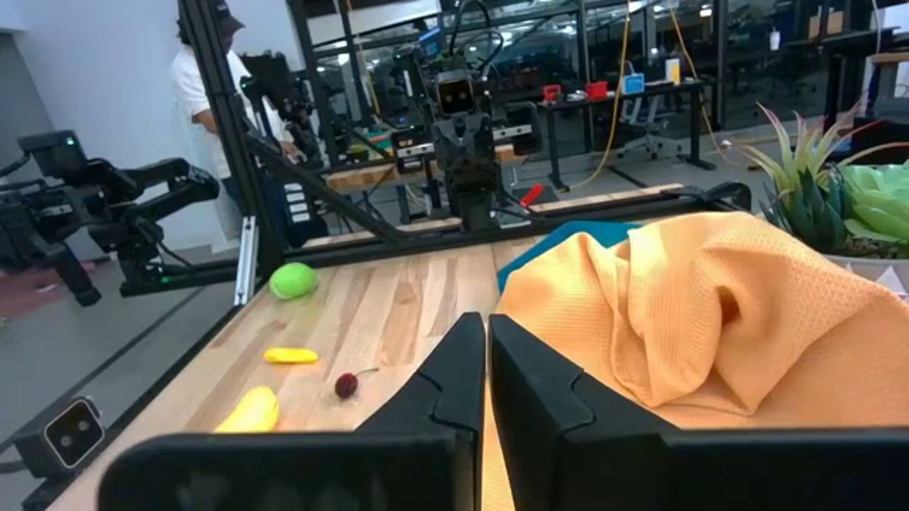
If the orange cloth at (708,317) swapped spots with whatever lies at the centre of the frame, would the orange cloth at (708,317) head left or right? Left.
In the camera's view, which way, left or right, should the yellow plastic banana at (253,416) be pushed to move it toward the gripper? Right.
